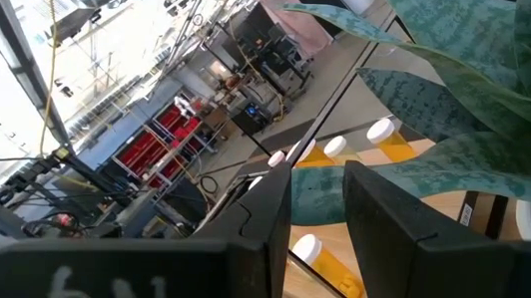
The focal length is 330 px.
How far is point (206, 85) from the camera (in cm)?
475.1
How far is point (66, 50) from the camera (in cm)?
410.1
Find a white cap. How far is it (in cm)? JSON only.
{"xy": [382, 128], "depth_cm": 31.6}
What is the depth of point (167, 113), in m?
4.616
